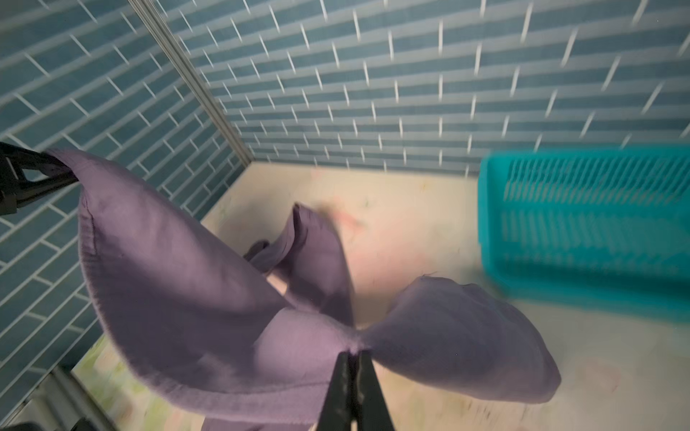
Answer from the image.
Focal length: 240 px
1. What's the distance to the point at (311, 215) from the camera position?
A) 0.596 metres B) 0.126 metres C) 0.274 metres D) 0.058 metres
A
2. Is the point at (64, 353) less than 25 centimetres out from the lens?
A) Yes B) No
B
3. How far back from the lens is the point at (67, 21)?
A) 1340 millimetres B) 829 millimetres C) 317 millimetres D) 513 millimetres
D
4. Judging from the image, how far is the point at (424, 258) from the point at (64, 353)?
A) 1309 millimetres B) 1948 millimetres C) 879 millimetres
C
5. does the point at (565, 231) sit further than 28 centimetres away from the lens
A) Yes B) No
A
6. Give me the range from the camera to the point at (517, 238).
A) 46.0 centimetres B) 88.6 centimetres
A
